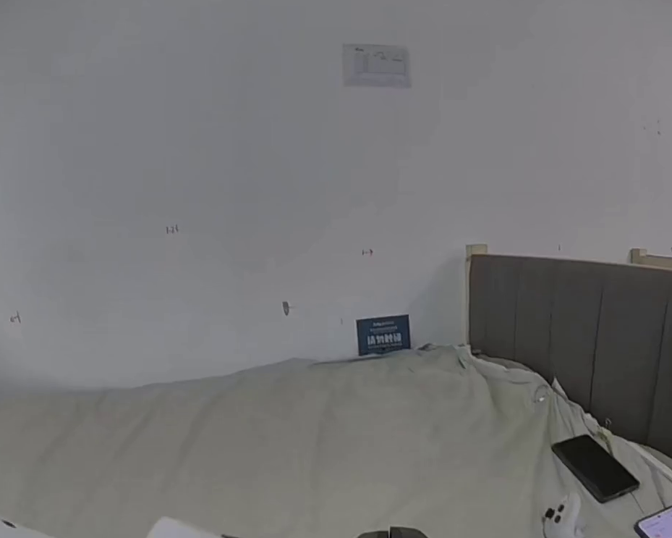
Can you see whether the spot at pixel [401, 51] or the spot at pixel [278, 536] is farther from the camera?
the spot at pixel [401, 51]
Check: the spot at pixel [262, 455] nearer than 1.4 feet to camera? (Y/N)
N
What's the distance to the spot at pixel [636, 82] from the camera position?
4.7 feet
how far between the spot at pixel [401, 51] and the spot at pixel [262, 455]
4.3 feet
Is the gap between the camera and the spot at pixel [362, 282] smaller than 6 feet? (Y/N)
Y
